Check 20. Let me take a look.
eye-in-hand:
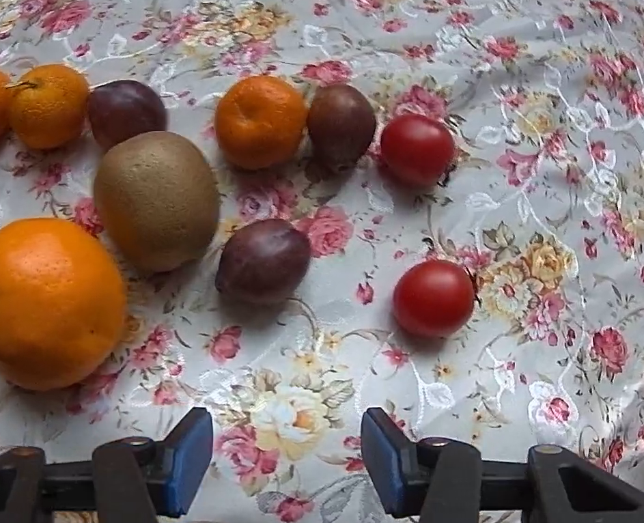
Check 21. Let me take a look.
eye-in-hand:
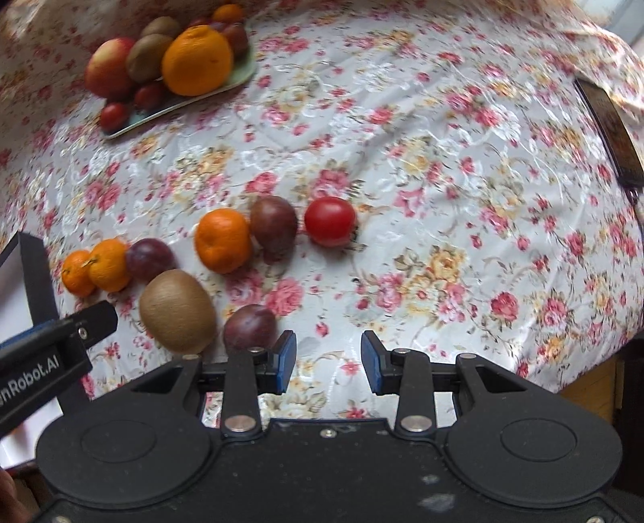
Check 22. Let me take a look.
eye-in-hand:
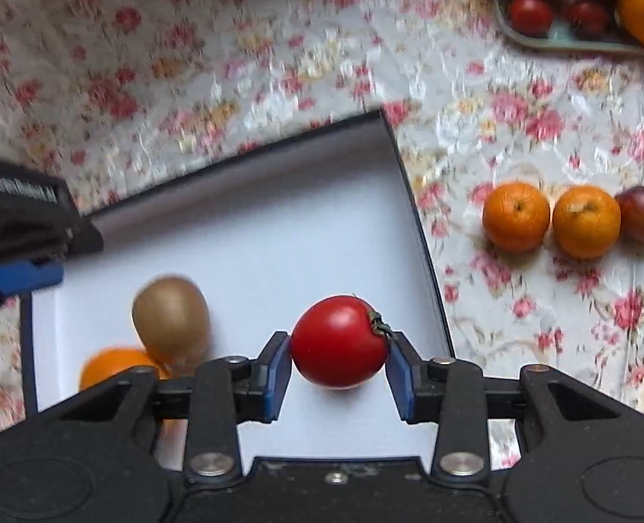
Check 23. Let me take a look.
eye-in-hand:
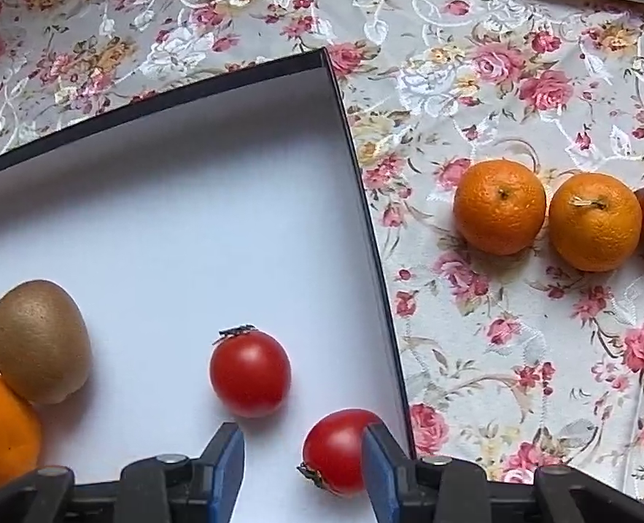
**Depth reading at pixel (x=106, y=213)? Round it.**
0.26 metres

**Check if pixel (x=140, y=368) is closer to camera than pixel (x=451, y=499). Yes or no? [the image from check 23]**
no

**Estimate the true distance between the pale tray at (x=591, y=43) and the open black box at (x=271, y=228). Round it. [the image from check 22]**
0.28 metres

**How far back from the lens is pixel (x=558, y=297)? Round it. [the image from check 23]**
0.22 metres

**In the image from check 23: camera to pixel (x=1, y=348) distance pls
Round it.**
0.21 metres

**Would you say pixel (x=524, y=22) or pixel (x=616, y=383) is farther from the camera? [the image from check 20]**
pixel (x=524, y=22)

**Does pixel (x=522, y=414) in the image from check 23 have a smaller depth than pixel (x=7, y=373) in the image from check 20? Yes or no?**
no

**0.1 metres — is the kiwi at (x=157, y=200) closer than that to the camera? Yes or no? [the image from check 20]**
no

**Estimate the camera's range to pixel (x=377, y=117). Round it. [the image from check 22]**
0.24 metres

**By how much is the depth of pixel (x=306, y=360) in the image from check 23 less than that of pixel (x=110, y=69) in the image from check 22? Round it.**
0.10 metres

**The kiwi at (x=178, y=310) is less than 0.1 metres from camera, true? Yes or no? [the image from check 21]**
no

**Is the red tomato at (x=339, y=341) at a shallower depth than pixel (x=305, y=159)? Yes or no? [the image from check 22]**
yes

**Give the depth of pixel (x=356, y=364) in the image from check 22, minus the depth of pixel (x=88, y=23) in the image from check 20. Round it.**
-0.12 metres

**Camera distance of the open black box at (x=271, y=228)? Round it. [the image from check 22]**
0.28 metres

